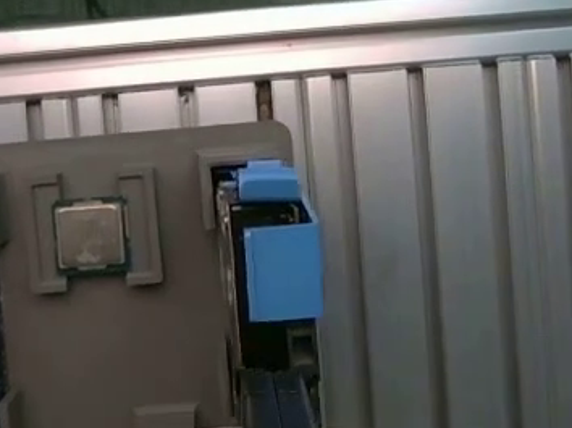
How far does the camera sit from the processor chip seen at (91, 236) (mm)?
312 mm.
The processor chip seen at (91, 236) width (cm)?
3 cm.
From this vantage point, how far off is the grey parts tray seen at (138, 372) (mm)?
326 mm.
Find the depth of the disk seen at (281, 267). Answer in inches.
7 in.
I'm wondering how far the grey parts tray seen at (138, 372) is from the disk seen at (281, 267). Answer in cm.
18 cm.
